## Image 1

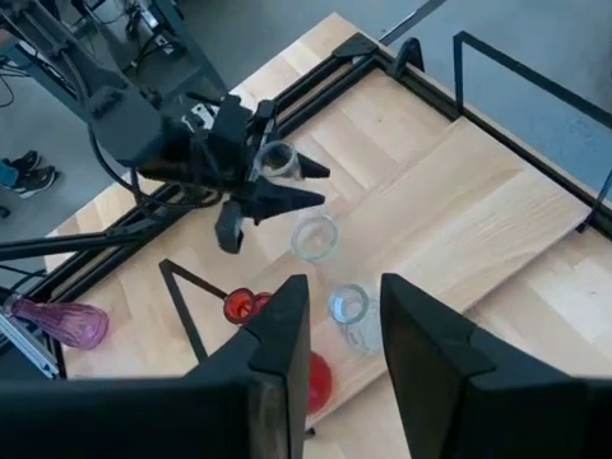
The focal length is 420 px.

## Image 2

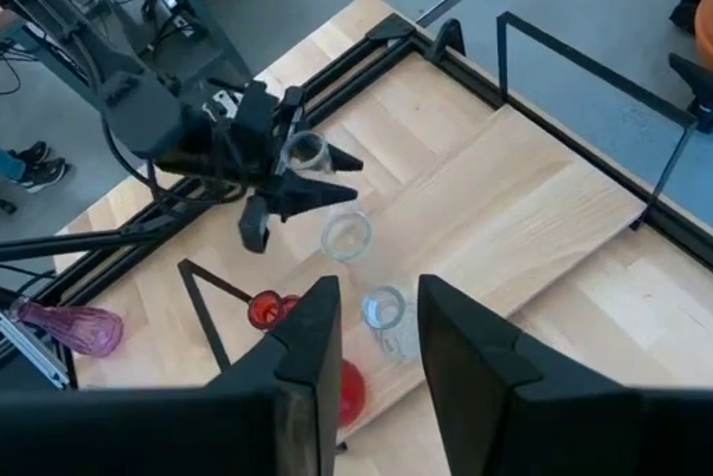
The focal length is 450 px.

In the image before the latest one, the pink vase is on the left.
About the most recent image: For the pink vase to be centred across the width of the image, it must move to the right.
